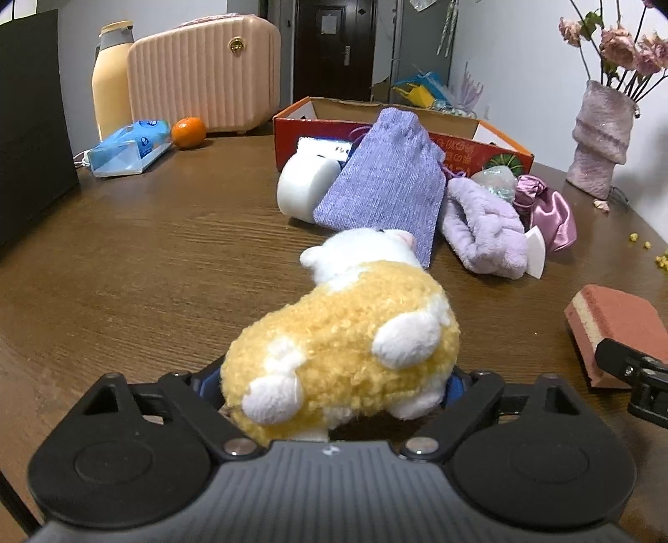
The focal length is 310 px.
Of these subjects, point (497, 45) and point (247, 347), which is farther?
point (497, 45)

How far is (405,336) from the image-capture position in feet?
0.30

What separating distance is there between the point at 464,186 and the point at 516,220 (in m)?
0.05

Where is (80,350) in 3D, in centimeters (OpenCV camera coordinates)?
(-16.7, 4.7, 15.3)

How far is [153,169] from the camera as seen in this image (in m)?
0.40

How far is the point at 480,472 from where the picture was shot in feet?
0.15

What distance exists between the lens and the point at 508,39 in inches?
44.19

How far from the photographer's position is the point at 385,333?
0.306ft

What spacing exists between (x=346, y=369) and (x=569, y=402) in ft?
0.24

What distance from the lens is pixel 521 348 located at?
0.18 metres

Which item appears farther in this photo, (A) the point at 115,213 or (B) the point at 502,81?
(B) the point at 502,81

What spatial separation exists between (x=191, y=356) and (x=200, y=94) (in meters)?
0.52

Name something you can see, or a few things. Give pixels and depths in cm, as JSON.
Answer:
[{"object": "red cardboard box", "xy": [480, 146], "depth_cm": 31.8}, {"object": "satin scrunchie", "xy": [547, 213], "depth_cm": 24.1}, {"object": "plush toy", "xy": [342, 347], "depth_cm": 9.5}, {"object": "lilac towel roll", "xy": [480, 228], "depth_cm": 21.0}, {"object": "purple pouch", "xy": [382, 176], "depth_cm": 23.3}, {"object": "wooden table", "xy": [146, 259], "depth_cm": 22.9}]

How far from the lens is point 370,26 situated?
3.39 metres

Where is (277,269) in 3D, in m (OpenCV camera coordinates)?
(-0.040, -0.007, 0.227)

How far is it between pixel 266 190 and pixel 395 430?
0.28 meters

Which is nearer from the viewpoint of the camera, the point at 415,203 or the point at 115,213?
the point at 415,203

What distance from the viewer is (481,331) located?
0.614 ft
